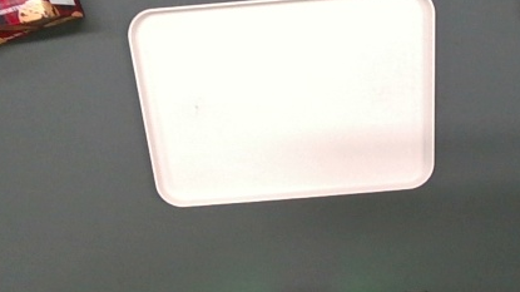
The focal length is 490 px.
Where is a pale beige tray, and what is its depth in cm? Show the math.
Pixel: (281, 97)
Edge pixels: (141, 110), (435, 86)
Span in the image = √((435 − 141)² + (110 − 86)²) = 295 px
True span ≈ 37.6 cm
Distance = focal length × true span ÷ span in the image = 490 × 37.6 ÷ 295 = 62.5 cm
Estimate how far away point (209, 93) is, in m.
0.619
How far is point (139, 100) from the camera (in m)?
0.618
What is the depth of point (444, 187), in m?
0.661
